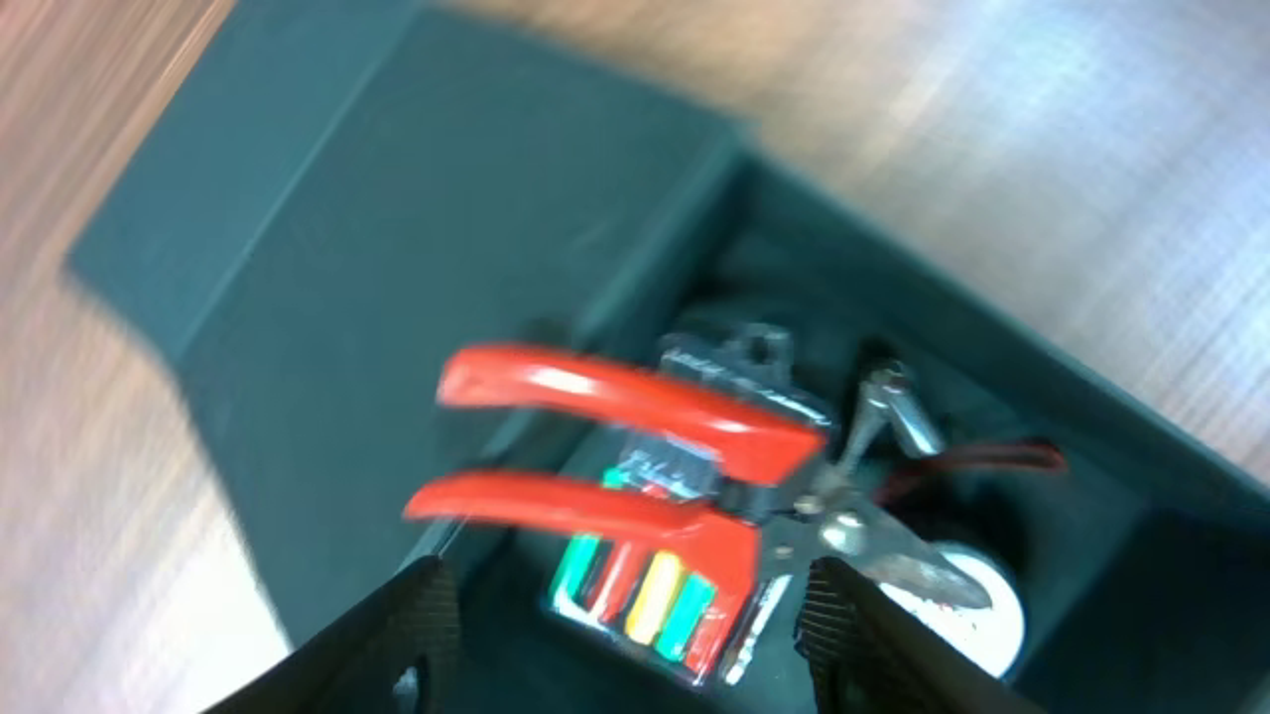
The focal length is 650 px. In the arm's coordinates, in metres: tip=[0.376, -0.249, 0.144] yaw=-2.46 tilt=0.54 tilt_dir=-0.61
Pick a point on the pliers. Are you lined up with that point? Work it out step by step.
Pliers: at (790, 514)
Going straight down, the gripper lands at: (679, 506)
Error right in the image ~ 0.028 m
Error up in the image ~ -0.002 m
Image right, in the arm's axes = (cos(yaw), sin(yaw)) = (cos(-2.46), sin(-2.46)) = (-0.777, -0.630)
Image up, in the arm's axes = (-sin(yaw), cos(yaw)) = (0.630, -0.777)
Move = error right * image right + error up * image up = 0.028 * (-0.777, -0.630) + (-0.002) * (0.630, -0.777) = (-0.023, -0.016) m
Target = tip + move = (0.376, -0.249) + (-0.023, -0.016) = (0.353, -0.265) m
Distance to move = sqrt((-0.023)**2 + (-0.016)**2) = 0.028 m
Lined up (within 0.02 m)? 0.028 >= 0.02, so no
